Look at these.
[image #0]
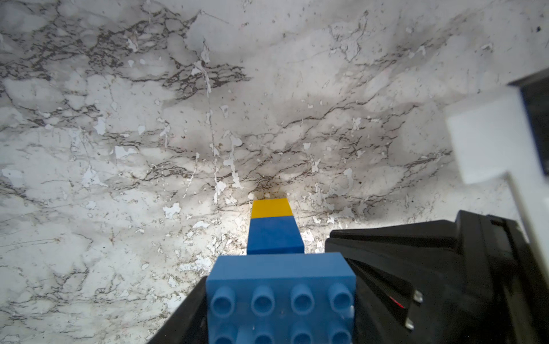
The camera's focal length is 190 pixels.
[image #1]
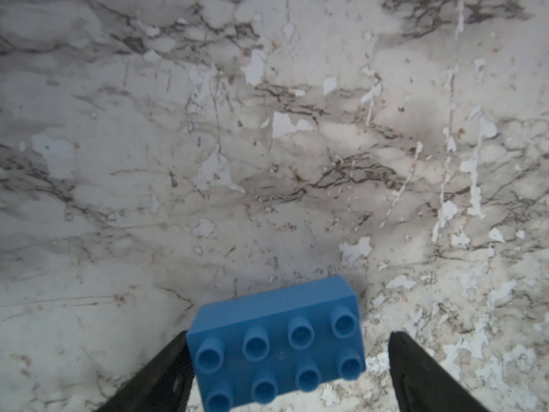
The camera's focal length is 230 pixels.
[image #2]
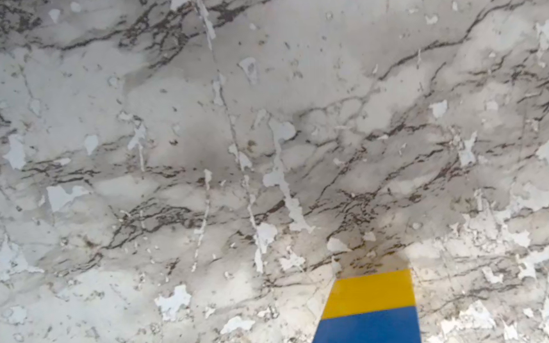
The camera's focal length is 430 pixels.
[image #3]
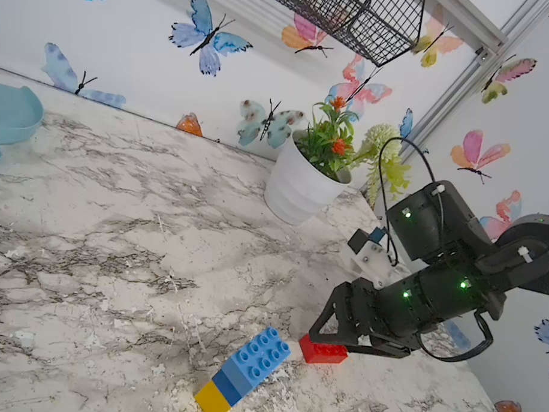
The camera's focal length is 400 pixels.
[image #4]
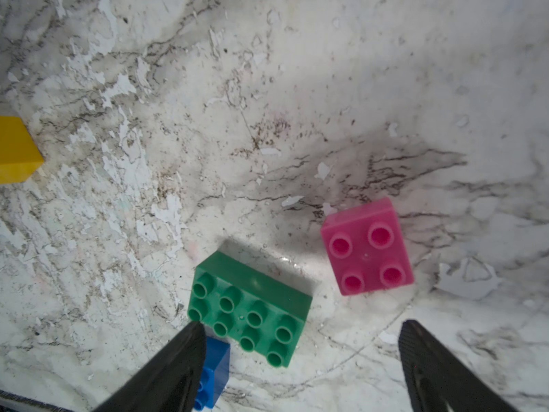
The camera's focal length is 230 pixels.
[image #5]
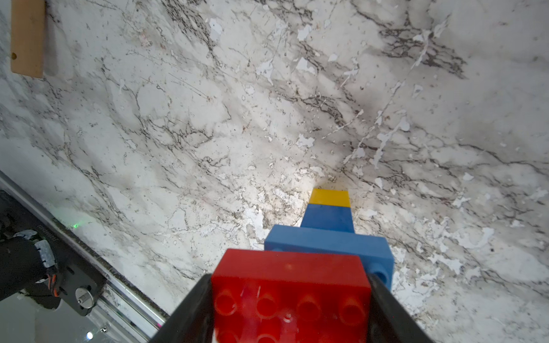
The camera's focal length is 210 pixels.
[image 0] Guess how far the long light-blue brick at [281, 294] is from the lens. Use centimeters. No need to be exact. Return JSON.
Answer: {"estimate_cm": 8}
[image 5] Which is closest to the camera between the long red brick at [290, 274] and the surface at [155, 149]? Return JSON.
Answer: {"estimate": "long red brick at [290, 274]"}
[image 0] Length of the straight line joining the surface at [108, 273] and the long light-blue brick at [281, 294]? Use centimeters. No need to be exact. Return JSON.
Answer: {"estimate_cm": 20}
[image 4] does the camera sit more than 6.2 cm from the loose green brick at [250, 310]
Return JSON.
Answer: {"estimate": true}
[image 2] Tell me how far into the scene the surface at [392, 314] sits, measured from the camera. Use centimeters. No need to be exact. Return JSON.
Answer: {"estimate_cm": 13}
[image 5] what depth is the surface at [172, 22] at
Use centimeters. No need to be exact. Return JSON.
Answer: {"estimate_cm": 20}
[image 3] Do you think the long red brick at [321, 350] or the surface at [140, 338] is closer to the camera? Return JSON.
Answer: {"estimate": "surface at [140, 338]"}
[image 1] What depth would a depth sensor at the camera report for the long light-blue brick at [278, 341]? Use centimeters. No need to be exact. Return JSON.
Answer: {"estimate_cm": 8}
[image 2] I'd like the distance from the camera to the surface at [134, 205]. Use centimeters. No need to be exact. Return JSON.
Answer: {"estimate_cm": 19}
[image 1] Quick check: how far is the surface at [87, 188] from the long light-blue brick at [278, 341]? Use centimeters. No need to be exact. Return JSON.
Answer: {"estimate_cm": 9}
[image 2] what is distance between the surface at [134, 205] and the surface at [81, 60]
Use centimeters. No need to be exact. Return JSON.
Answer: {"estimate_cm": 6}
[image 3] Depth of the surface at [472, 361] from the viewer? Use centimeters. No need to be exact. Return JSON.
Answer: {"estimate_cm": 85}
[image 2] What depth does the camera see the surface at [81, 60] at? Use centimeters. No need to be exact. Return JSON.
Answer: {"estimate_cm": 19}
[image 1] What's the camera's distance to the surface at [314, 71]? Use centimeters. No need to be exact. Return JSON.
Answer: {"estimate_cm": 10}
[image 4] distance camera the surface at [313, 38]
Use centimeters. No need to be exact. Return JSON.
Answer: {"estimate_cm": 10}
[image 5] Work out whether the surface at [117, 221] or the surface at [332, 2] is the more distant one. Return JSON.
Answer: {"estimate": "surface at [117, 221]"}
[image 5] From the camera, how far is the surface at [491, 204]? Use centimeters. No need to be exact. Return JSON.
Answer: {"estimate_cm": 16}
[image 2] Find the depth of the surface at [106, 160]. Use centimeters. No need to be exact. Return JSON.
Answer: {"estimate_cm": 19}
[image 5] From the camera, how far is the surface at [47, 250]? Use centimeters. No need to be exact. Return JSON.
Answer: {"estimate_cm": 29}
